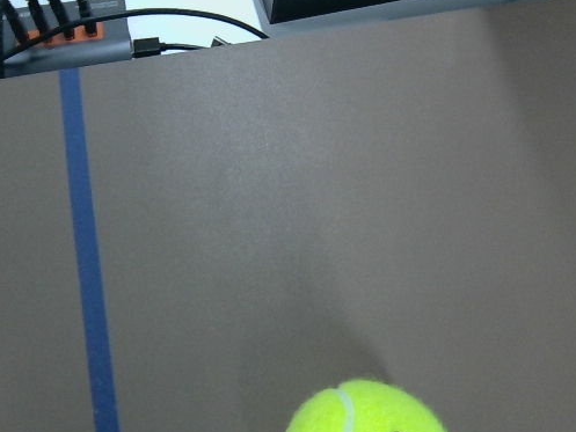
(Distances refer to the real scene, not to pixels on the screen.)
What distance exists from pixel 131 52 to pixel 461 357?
0.915 feet

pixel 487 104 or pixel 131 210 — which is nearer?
pixel 131 210

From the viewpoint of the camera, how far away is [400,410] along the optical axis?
0.192 metres

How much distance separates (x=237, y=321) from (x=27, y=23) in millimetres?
248

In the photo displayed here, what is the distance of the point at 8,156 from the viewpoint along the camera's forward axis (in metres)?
0.259

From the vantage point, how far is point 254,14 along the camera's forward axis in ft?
1.346

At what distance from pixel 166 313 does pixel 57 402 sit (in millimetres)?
59

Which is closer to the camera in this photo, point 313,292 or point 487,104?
point 313,292

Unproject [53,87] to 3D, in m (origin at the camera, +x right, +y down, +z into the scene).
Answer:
(-0.120, -0.066, 0.272)

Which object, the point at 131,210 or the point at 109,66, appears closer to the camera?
the point at 131,210

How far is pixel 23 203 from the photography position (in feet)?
0.832

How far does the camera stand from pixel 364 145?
0.925 feet

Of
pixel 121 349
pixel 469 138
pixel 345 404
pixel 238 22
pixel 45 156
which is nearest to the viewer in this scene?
pixel 345 404

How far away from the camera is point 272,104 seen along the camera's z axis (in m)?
0.283

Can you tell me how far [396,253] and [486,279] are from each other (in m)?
0.046

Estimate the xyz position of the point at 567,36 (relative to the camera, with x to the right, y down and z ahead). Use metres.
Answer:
(0.164, -0.106, 0.316)

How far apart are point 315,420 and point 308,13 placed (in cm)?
30.9

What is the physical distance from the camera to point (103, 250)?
25.1 centimetres

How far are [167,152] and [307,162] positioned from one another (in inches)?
2.82

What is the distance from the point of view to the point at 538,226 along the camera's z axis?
0.915 ft

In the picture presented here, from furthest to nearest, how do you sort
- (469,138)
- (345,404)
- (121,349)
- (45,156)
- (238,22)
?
(238,22), (469,138), (45,156), (121,349), (345,404)

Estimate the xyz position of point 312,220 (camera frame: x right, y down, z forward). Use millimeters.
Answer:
(12, 2, 267)

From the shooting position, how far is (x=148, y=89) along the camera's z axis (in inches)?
10.95
